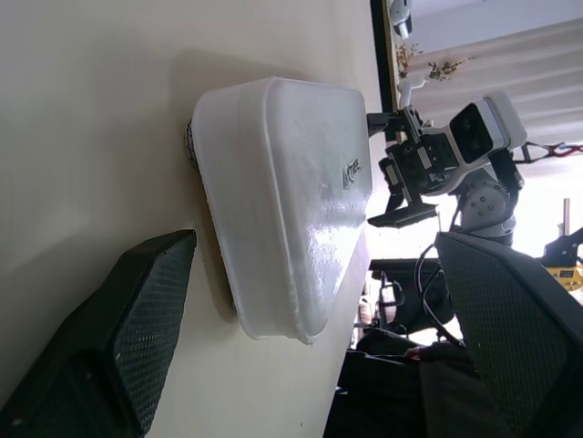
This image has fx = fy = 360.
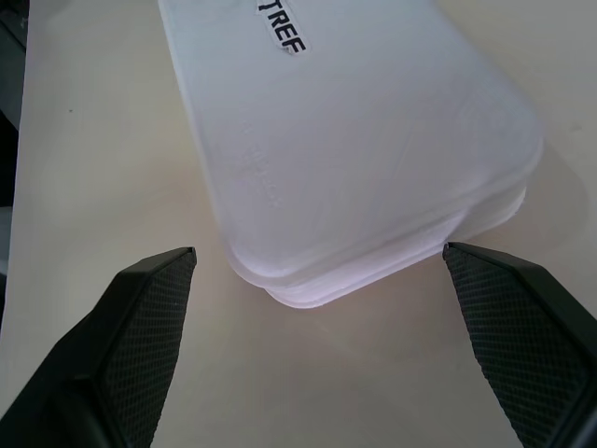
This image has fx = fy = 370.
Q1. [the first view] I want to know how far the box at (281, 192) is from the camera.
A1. That's 93mm.

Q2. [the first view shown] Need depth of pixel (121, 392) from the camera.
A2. About 60mm.

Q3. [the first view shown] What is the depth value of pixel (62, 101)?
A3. 73mm or so.

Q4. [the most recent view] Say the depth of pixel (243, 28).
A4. About 133mm.

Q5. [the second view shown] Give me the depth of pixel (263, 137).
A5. I'd estimate 108mm.

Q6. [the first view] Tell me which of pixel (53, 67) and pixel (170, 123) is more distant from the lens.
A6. Pixel (170, 123), it's more distant.

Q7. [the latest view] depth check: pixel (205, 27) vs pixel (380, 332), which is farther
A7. The more distant is pixel (205, 27).

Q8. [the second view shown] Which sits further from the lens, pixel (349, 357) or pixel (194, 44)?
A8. Pixel (194, 44) is deeper.

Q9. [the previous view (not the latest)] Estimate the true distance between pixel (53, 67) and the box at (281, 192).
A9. That's roughly 56mm.

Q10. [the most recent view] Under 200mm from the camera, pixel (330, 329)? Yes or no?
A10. yes

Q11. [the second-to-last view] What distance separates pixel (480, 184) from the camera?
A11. Roughly 337mm from the viewpoint.

